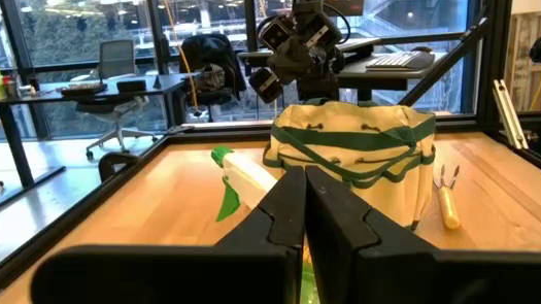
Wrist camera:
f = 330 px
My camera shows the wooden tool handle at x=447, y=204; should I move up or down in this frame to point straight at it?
Down

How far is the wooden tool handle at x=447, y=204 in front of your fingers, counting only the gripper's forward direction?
27.6cm

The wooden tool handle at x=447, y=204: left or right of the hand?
Right

